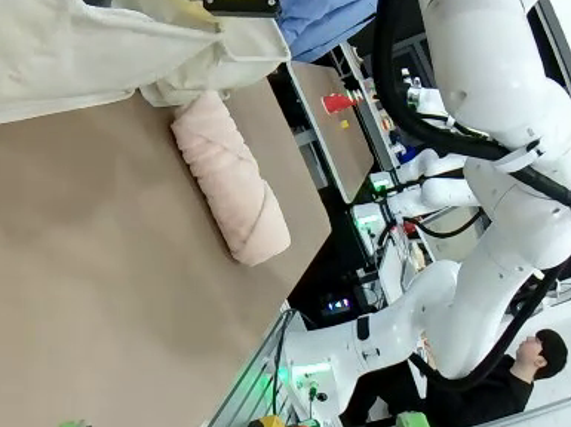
- What's the minimum gripper opening that fits around the pale pink towel?
- About 75 mm.
- Range to the pale pink towel?
- About 625 mm.
- Let me know the length of the pale pink towel.
- About 209 mm.
